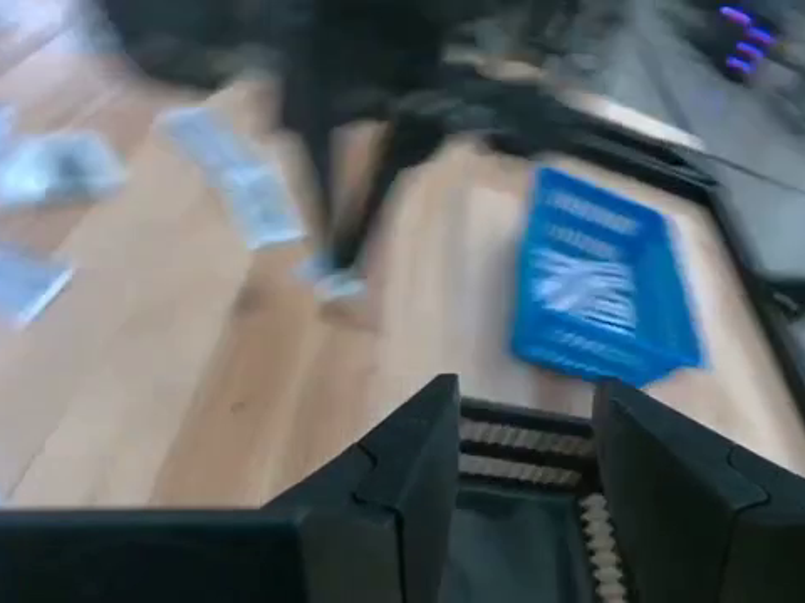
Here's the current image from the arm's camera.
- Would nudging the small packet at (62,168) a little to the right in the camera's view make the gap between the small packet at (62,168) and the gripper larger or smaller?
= smaller
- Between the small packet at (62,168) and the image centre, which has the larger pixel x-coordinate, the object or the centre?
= the centre
